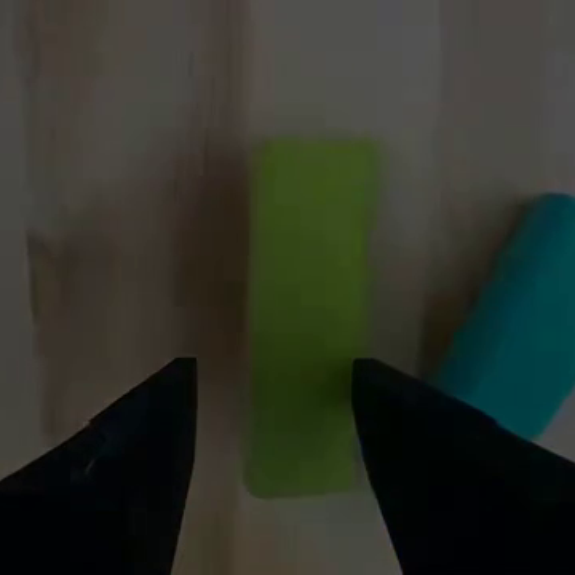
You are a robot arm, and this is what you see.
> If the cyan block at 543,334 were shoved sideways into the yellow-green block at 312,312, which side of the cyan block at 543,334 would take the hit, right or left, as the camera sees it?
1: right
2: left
2
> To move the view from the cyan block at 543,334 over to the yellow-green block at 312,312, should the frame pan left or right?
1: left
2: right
1
